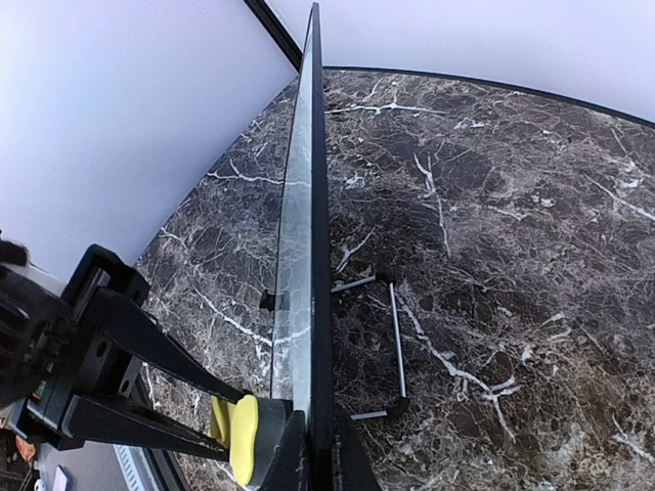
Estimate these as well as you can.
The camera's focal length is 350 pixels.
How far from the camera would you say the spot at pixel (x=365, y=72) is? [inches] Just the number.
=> 25.0
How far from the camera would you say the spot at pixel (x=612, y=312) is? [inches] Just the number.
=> 9.1
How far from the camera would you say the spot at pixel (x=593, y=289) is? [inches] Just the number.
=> 9.9
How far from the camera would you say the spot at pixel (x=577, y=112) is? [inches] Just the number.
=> 13.6
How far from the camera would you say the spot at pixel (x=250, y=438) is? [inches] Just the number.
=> 4.6
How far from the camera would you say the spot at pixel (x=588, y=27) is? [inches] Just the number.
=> 10.7
